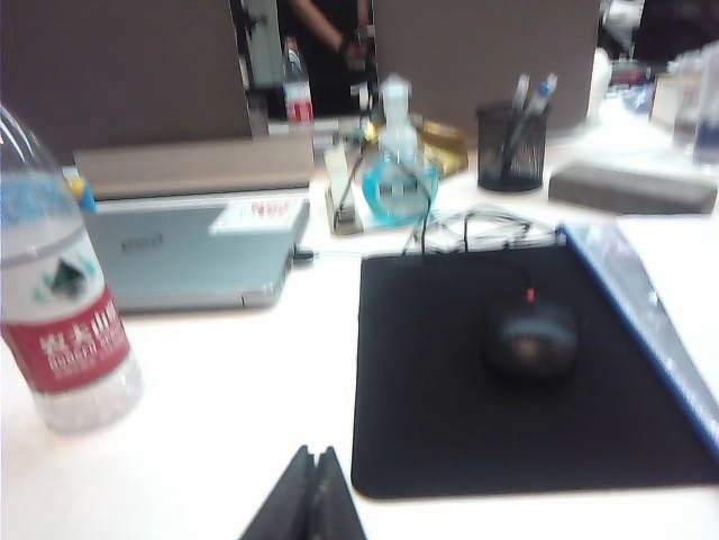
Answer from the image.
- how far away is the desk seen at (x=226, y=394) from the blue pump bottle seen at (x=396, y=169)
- 12.1 inches
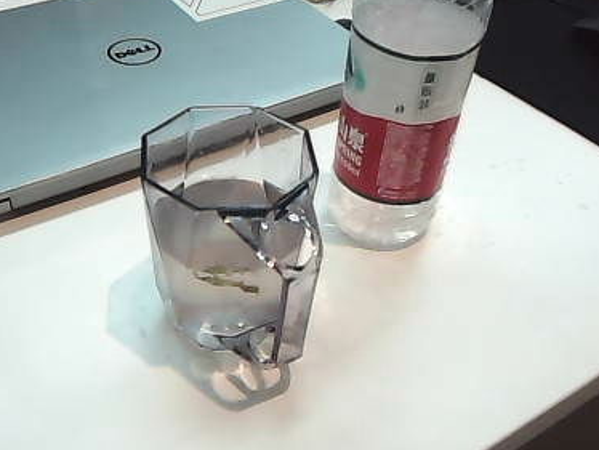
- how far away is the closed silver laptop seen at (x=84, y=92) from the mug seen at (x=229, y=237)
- 9.8 inches
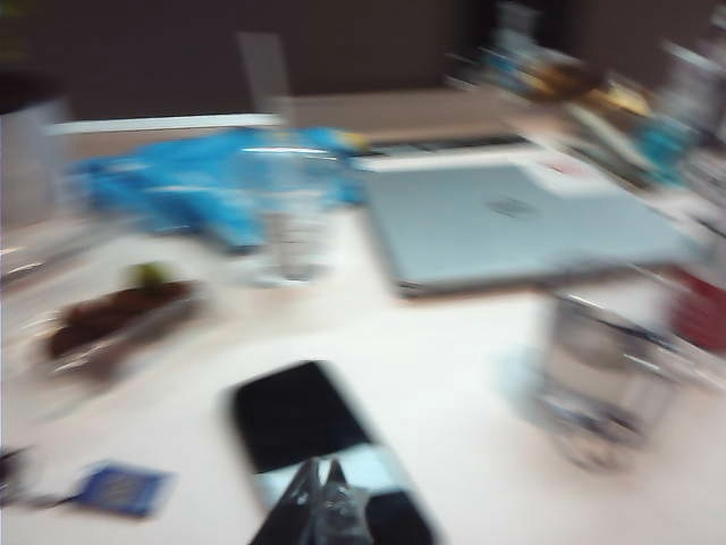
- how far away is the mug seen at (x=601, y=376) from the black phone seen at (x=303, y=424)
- 7.7 inches
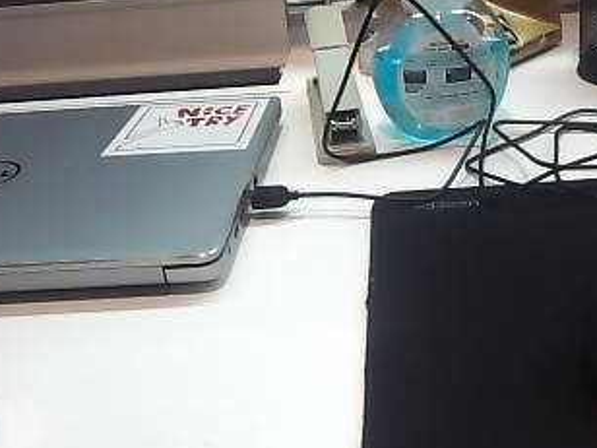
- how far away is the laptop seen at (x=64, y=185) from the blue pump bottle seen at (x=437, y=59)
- 9.1 inches
